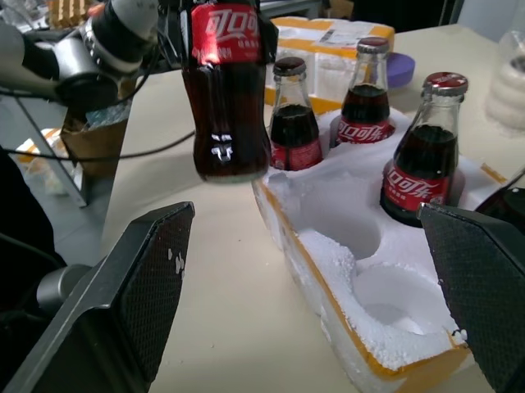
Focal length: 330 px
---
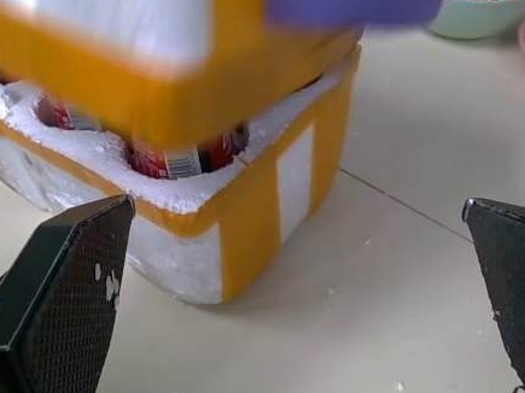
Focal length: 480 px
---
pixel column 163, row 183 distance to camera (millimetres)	219
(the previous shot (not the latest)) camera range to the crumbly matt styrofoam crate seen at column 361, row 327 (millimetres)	183
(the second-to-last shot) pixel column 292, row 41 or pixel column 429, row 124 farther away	pixel column 292, row 41
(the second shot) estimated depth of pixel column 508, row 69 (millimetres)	472
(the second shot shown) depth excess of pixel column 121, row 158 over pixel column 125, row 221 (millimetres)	140
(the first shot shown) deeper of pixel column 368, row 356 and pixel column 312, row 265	pixel column 312, row 265
